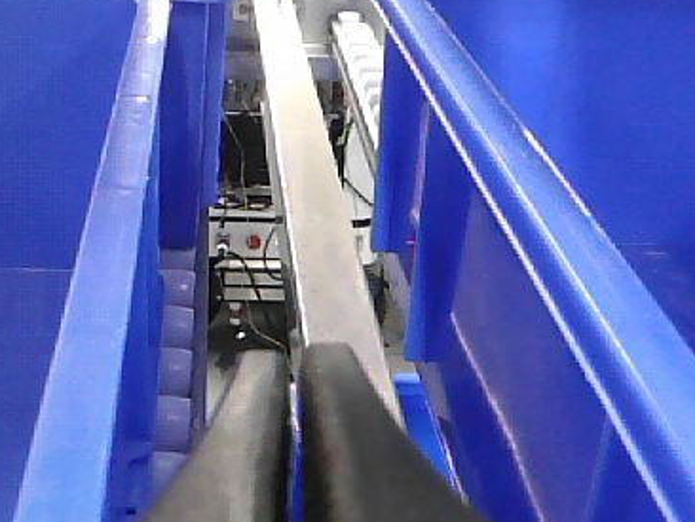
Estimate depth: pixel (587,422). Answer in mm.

Roughly 254 mm.

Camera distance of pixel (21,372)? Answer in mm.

Maybe 423 mm.

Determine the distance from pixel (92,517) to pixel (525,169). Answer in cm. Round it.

Best guess: 16 cm.

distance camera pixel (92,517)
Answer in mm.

156 mm.

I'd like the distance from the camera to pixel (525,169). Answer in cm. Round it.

About 27 cm.

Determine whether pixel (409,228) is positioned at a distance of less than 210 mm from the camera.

no

